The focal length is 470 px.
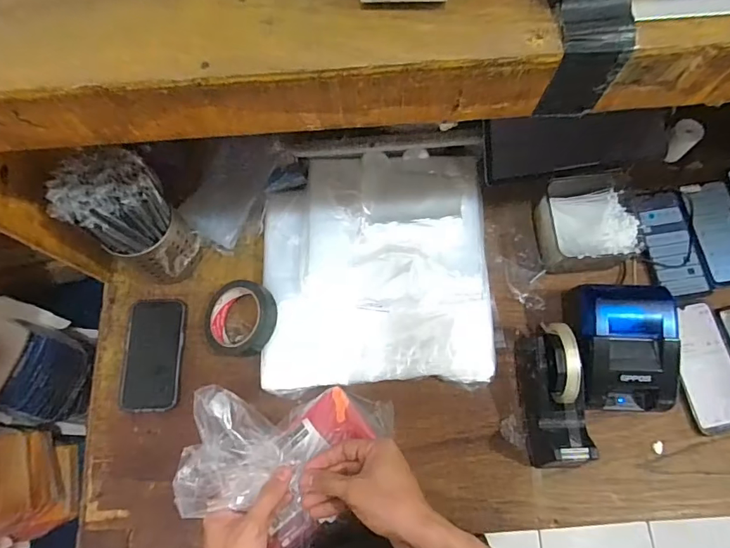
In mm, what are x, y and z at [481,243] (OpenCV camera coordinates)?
(163, -42, 647)

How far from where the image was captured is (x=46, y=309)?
1324 millimetres

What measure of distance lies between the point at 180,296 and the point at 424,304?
0.350m

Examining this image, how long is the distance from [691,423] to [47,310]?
1.514 meters

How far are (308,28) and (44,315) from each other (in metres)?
1.340

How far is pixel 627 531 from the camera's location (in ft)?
4.232

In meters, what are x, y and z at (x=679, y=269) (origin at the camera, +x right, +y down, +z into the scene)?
(0.458, -0.007, 0.665)

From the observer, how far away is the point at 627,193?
634mm

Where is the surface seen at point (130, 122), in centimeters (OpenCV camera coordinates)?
(-17.0, -11.0, 34.3)

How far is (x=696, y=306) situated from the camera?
64.6 cm

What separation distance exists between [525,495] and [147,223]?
1.863 feet

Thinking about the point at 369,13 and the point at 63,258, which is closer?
the point at 369,13

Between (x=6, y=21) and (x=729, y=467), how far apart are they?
2.865 feet

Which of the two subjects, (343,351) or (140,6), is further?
(343,351)

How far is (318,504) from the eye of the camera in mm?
485

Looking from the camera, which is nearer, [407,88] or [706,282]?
[407,88]

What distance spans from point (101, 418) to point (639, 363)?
69.3 cm

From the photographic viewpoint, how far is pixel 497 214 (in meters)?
0.729

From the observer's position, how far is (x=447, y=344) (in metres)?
0.626

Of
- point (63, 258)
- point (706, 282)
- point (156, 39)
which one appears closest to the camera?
point (156, 39)

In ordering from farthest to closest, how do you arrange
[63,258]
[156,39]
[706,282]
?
[706,282]
[63,258]
[156,39]

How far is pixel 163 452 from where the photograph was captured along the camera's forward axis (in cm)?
61.5

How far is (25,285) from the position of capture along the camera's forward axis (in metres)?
1.333
